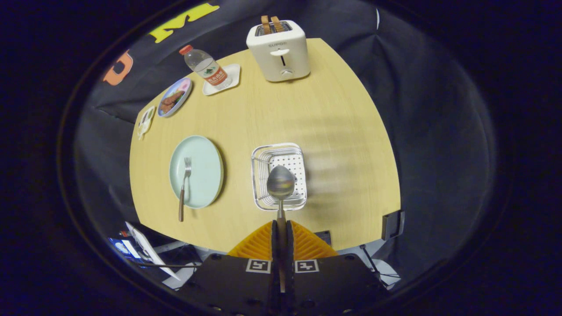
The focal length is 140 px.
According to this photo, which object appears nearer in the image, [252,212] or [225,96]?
[252,212]

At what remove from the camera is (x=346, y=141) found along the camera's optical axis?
0.285 metres

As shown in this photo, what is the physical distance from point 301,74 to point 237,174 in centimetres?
32.4

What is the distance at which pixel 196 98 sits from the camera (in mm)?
380

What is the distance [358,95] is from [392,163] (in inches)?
8.45

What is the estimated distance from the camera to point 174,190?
0.997 ft

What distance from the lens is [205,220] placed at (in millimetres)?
300

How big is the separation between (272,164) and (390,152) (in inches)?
10.83

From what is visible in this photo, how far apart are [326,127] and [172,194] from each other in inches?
19.79

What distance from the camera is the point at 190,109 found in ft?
1.228

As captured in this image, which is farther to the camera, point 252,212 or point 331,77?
point 331,77

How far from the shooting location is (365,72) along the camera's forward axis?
1.265 ft

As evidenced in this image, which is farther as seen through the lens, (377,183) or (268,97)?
(268,97)

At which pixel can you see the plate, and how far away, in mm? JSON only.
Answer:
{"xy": [196, 171], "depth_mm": 325}

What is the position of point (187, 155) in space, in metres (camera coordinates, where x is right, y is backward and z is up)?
(-0.281, -0.335, 0.016)

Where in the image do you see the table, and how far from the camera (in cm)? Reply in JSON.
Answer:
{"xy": [342, 131], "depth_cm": 29.0}

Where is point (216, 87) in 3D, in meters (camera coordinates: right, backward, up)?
(-0.208, -0.336, 0.256)

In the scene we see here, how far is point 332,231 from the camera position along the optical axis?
255 millimetres

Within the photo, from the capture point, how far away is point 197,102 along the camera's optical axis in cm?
37.5
